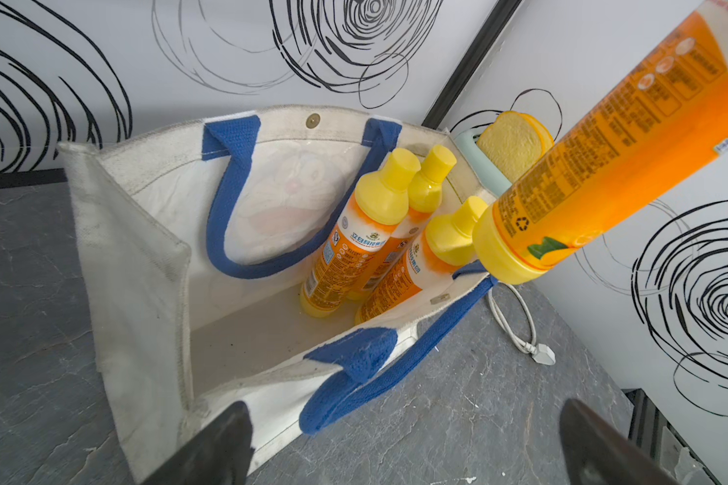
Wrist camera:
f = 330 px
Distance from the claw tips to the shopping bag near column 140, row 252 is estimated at 15.2cm.
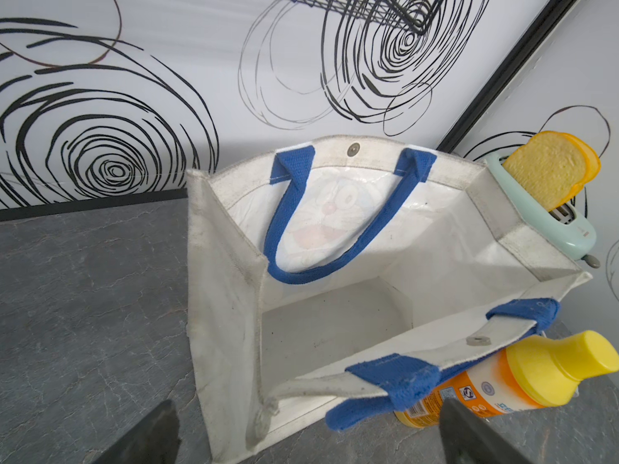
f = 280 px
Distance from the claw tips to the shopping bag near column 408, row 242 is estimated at 33.4cm.
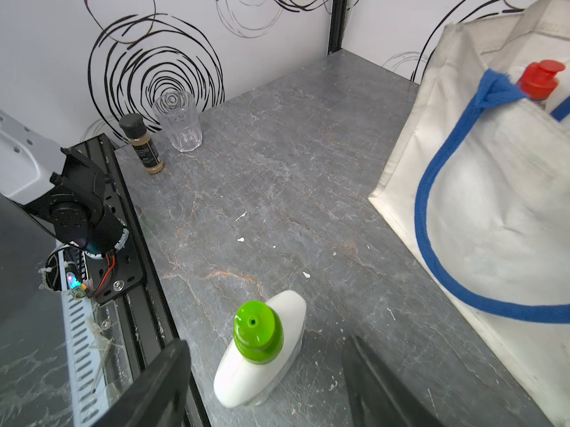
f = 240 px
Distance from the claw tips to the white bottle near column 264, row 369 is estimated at 7.4cm.
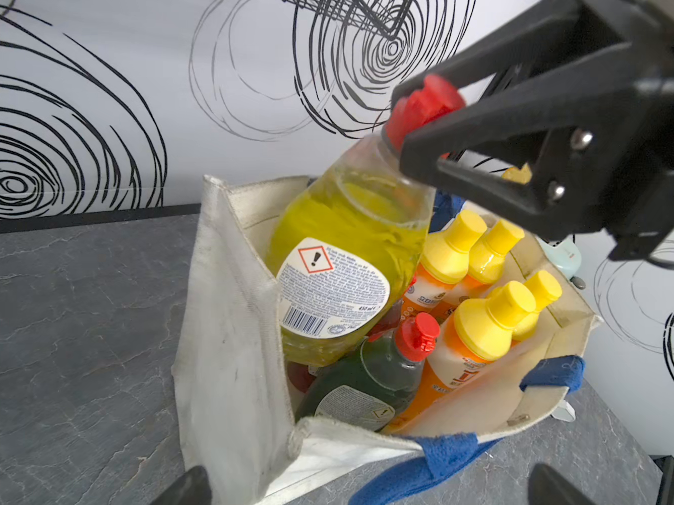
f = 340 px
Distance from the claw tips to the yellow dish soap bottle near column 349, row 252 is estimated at 10.5cm.
